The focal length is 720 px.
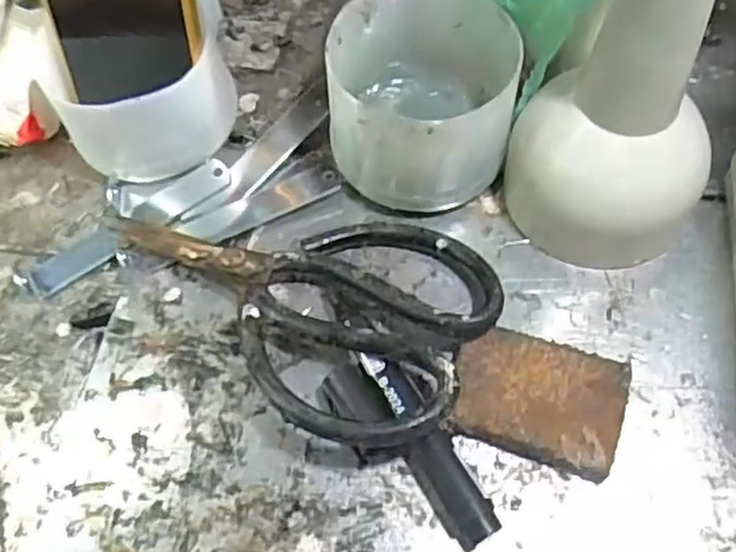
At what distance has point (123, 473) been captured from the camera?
0.299 metres

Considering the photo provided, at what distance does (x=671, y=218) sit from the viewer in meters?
0.312

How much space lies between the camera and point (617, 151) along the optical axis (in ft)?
0.928

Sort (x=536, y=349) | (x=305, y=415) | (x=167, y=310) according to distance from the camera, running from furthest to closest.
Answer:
(x=167, y=310) → (x=536, y=349) → (x=305, y=415)

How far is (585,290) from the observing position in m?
0.327

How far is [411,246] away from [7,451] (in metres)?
0.199

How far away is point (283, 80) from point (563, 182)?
0.182m

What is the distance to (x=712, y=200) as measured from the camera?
0.352 metres

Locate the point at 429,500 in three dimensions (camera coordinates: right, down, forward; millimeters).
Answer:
(24, 88, 283)

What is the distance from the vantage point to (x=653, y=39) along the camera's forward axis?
0.848 ft

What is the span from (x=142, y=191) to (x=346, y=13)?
0.450 feet

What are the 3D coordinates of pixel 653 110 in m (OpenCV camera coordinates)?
(0.109, -0.063, 0.272)

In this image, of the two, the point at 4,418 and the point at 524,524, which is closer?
the point at 524,524

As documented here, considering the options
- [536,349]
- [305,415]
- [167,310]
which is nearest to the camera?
[305,415]

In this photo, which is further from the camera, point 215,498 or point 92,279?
point 92,279

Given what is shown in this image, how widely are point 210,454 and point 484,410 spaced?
0.376ft

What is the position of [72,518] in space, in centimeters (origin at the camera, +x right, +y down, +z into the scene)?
(-11.8, 9.7, 29.2)

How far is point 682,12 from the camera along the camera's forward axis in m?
0.251

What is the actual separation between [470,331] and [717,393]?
0.356 feet

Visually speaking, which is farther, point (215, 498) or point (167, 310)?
point (167, 310)

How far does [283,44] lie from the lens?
16.56 inches

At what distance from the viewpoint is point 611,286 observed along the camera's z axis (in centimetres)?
32.8

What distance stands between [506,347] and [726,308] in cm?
10.4
